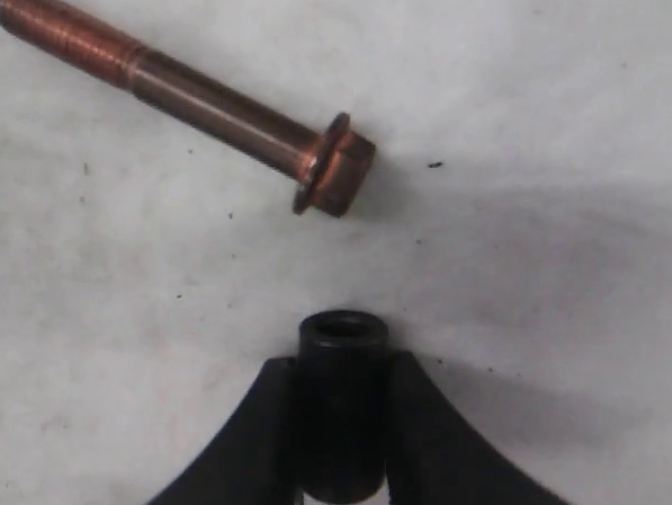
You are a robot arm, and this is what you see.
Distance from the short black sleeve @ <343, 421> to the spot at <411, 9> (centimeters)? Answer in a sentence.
Taking depth into account, the spot at <411, 9> and the short black sleeve @ <343, 421> are 7.6 centimetres apart.
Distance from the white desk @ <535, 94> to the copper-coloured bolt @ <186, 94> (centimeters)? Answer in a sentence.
Taking depth into account, the copper-coloured bolt @ <186, 94> and the white desk @ <535, 94> are 6.3 centimetres apart.
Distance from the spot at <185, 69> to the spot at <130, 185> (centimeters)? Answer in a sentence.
Taking depth into account, the spot at <130, 185> and the spot at <185, 69> are 2.5 centimetres apart.
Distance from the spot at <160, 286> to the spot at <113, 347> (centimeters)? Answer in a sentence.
Taking depth into account, the spot at <113, 347> and the spot at <160, 286> are 1.9 centimetres apart.
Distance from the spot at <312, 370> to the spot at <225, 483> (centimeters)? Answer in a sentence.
Taking depth into account, the spot at <225, 483> and the spot at <312, 370> are 3.2 centimetres apart.
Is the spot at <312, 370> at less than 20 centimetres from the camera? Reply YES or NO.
YES
